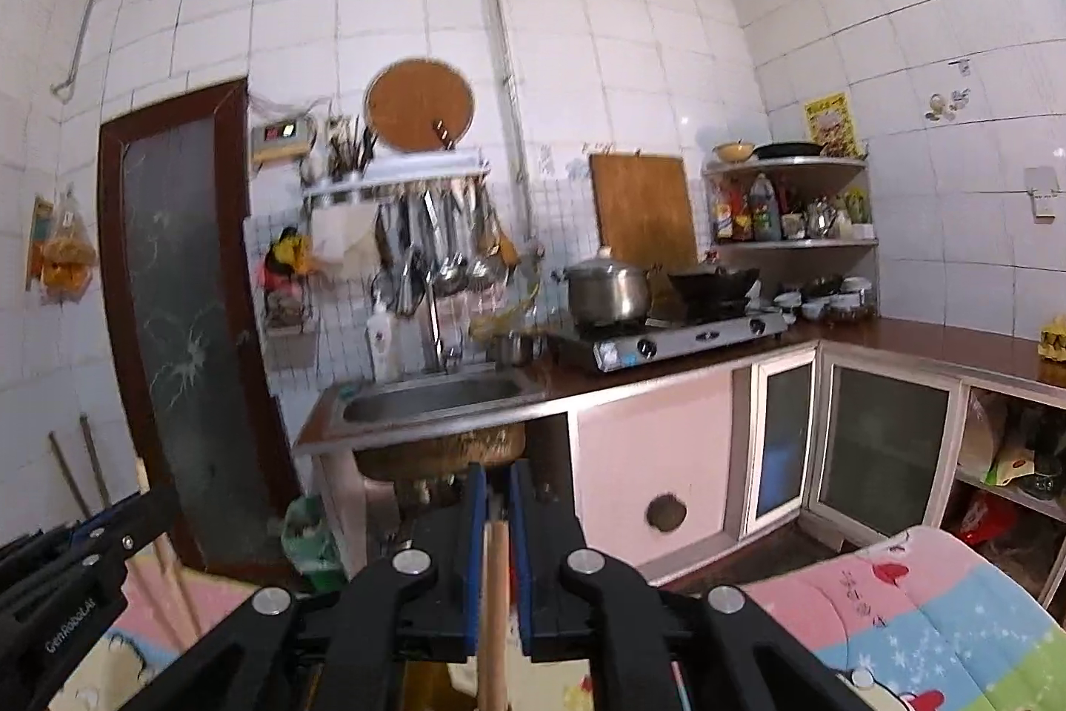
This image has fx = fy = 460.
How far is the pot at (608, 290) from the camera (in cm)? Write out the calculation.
Physical size: about 25.6 cm
Opposite edges: (570, 309), (650, 270)
Size in pixels = sqrt((650 - 570)^2 + (309 - 270)^2) = 89 px
Depth = focal length * physical size / size in pixels = 460 * 25.6 / 89 = 132.3 cm
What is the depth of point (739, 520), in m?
1.253
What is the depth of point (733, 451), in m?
1.243
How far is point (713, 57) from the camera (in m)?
1.626
